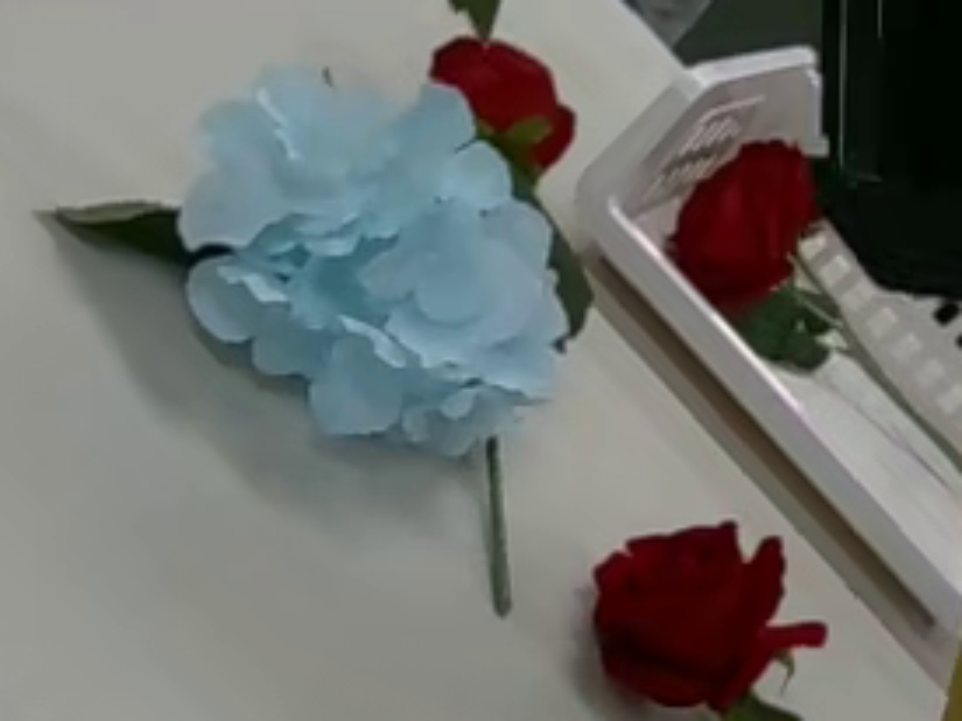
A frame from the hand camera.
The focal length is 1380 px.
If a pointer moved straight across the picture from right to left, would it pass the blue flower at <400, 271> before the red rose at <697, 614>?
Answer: no
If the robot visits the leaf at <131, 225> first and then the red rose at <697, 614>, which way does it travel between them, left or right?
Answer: right
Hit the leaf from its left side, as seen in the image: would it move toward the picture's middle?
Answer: yes
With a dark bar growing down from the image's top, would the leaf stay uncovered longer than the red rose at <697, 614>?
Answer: no
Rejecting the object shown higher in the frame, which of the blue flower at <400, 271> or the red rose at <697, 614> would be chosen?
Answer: the red rose
